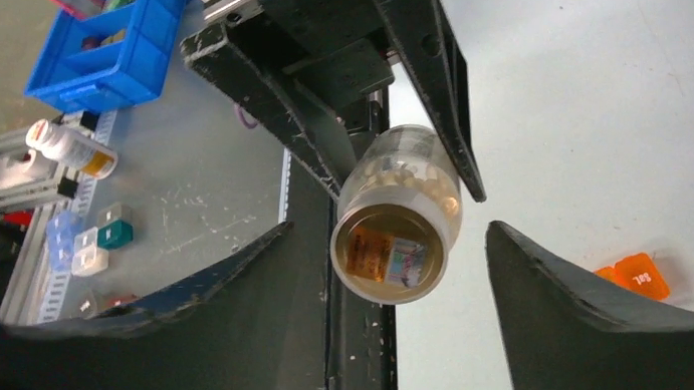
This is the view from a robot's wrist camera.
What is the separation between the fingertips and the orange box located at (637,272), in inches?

11.7 inches

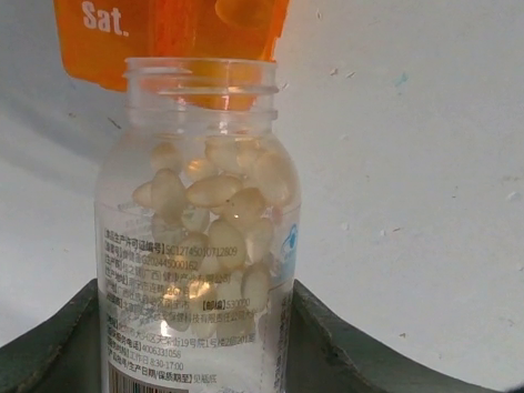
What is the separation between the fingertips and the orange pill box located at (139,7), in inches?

3.2 inches

